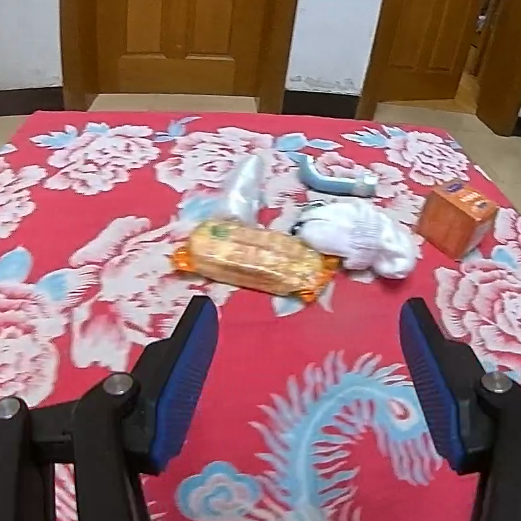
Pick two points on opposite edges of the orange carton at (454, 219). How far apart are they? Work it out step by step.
True size: about 5.6 cm
Opposite edges: (436, 248), (474, 191)
Apparent size = sqrt((474 - 436)^2 + (248 - 191)^2) = 69 px
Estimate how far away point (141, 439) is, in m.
0.06
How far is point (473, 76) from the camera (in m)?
2.73
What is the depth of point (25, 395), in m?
0.16
